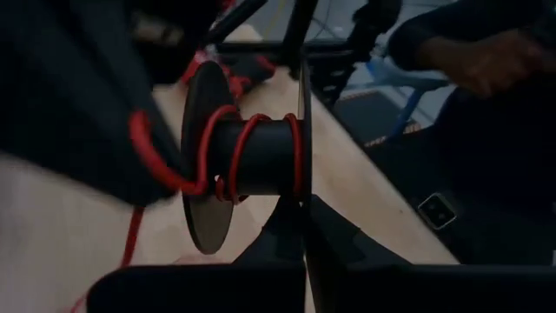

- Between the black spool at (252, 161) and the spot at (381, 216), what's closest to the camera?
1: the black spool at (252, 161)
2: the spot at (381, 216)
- 1
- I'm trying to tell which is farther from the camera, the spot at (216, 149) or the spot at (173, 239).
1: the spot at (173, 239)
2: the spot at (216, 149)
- 1
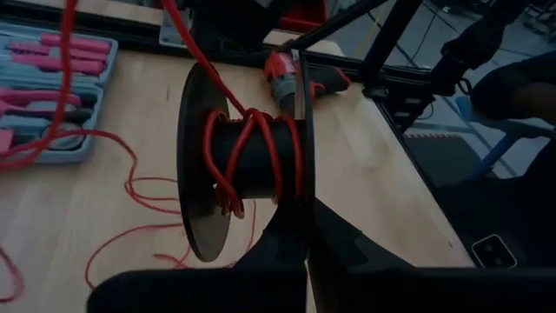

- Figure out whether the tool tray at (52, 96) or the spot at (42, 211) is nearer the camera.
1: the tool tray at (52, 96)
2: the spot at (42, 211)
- 2
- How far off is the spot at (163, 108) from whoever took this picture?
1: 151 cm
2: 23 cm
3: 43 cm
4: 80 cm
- 3
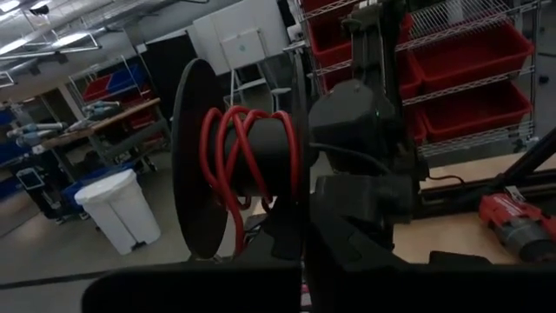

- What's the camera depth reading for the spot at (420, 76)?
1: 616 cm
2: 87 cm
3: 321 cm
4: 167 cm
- 4
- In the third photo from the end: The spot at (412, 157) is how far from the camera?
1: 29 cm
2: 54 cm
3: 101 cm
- 2
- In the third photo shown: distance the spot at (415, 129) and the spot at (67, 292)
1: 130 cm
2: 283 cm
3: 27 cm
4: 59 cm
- 2
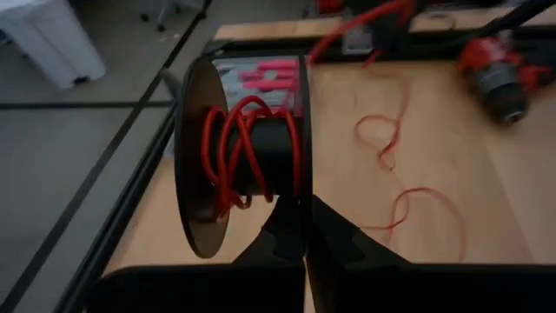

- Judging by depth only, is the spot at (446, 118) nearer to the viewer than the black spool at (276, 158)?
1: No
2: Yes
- 1
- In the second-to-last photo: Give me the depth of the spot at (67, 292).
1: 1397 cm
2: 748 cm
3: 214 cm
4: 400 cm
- 3
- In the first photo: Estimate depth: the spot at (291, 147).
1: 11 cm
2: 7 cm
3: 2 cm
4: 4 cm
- 1
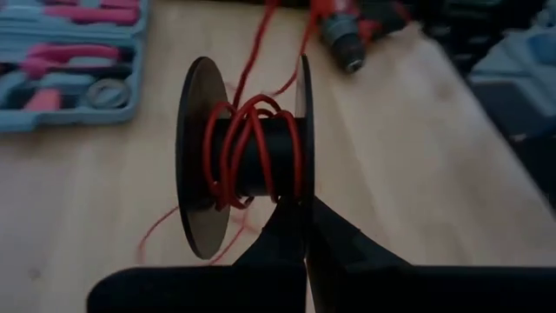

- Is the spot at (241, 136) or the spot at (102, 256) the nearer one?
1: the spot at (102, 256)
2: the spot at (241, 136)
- 2
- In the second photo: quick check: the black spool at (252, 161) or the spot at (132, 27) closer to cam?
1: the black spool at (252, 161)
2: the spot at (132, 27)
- 1
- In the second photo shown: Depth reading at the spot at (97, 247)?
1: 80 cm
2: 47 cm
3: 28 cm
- 3
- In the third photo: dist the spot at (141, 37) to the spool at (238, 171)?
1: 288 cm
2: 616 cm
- 2
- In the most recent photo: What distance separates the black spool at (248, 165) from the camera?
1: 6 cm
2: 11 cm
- 2
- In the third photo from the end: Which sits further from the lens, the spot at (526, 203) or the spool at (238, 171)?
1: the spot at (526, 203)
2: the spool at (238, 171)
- 1
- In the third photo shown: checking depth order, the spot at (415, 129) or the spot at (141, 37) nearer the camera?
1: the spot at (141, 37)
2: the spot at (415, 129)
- 2
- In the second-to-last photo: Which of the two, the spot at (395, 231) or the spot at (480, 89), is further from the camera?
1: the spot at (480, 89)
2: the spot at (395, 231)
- 1
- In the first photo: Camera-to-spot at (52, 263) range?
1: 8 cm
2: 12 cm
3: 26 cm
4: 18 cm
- 3
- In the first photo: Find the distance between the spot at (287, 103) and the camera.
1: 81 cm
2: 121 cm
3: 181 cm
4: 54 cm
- 4
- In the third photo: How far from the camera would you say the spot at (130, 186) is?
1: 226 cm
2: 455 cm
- 1
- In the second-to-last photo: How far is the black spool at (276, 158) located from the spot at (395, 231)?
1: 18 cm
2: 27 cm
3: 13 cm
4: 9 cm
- 2
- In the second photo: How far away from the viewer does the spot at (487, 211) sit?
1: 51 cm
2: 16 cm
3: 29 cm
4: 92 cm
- 1
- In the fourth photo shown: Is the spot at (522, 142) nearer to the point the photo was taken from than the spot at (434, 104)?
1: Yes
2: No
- 1
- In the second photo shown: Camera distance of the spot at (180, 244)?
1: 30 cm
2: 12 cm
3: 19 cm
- 1
